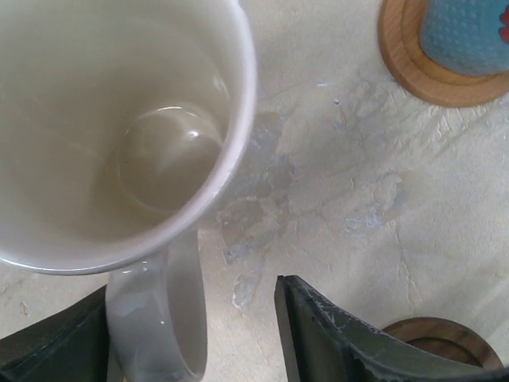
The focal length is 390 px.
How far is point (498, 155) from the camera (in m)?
0.218
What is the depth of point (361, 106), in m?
0.222
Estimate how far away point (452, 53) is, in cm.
18.8
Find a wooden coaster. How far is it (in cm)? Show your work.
Location: (436, 335)
Edge pixels: (399, 321), (499, 359)
Size in the image = √((499 − 399)² + (359 − 321)²) = 107 px
Physical size ≈ 5.7 cm
Depth = focal length × physical size ÷ size in the image = 390 × 5.7 ÷ 107 = 20.8 cm
